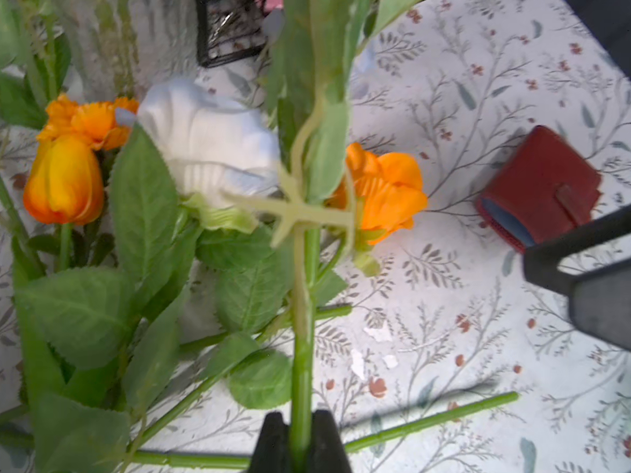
> Relative to the camera, is the red wallet @ (541, 187) nearer than the orange tulip @ (64, 181)? Answer yes or no.
no
> How far from the camera would you say the spot at (159, 65) is?
20.4 cm
> I need the actual distance from the red wallet @ (541, 187) to the spot at (110, 37), not the on-screen one.
31.4 cm
> Depth estimate for the spot at (55, 316), please.
11.9 cm
> whats closer to the camera the spot at (126, 166) or the spot at (342, 403)
the spot at (126, 166)
> Measure the spot at (159, 65) to the orange tulip @ (64, 181), straight line.
8.5 cm
> Can you tell how much farther the camera is from the spot at (186, 312) than from the spot at (110, 37)?
4.1 cm
> Depth estimate for the spot at (55, 40), please.
21.7 cm
